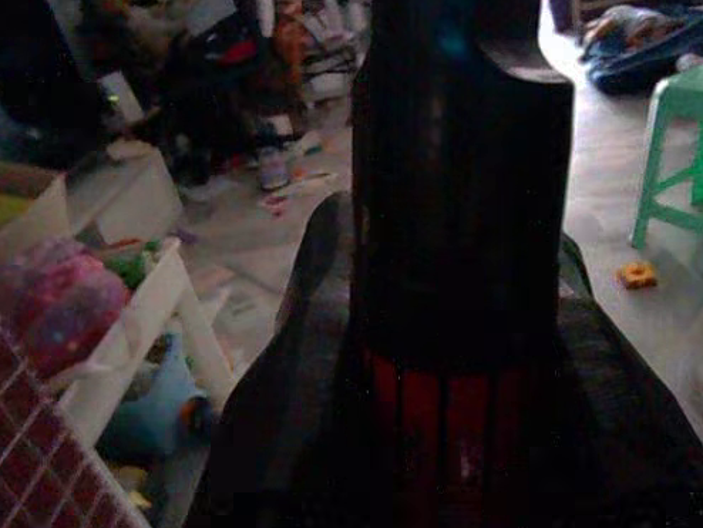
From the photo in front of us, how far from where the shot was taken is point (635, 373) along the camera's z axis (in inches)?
2.35

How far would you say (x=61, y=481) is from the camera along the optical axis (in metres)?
0.675

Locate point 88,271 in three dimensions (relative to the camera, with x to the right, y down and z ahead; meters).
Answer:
(-0.389, 0.010, 0.889)

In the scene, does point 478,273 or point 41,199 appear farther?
point 41,199

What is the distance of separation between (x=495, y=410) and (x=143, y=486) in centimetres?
107.0

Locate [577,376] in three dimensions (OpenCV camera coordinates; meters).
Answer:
(0.024, 0.012, 0.060)

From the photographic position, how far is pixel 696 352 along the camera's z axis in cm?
92.5

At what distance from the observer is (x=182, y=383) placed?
1.191 m

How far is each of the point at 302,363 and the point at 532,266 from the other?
0.087 feet

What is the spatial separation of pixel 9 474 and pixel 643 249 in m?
1.282

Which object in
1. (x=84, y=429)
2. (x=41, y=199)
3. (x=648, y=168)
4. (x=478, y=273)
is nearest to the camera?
(x=478, y=273)

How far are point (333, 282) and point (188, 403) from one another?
45.76 inches

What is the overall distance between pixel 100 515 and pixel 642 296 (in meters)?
1.062

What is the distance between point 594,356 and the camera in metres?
0.061

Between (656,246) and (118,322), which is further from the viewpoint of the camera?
(656,246)

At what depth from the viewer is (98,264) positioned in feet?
3.029

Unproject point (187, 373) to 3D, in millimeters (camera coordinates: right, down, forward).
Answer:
(-333, 222, 1214)

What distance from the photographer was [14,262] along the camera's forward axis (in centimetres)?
83.9

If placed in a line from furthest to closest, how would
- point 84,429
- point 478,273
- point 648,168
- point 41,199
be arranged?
point 648,168 → point 41,199 → point 84,429 → point 478,273

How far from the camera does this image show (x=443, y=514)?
0.227 ft

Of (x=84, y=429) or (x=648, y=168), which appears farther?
(x=648, y=168)

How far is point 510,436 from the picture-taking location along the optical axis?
6.4cm
